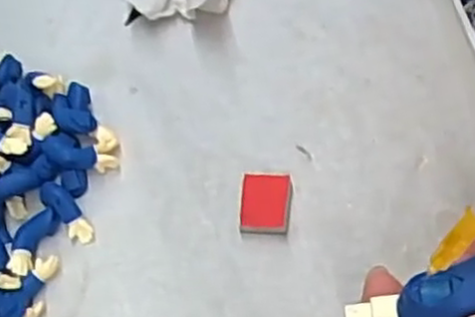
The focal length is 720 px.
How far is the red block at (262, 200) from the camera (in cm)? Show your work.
Endpoints: (265, 173), (265, 235)
Physical size: about 2.3 cm
Size in the image = 235 - 173 = 62 px
Depth = focal length * physical size / size in the image = 720 * 2.3 / 62 = 26.7 cm
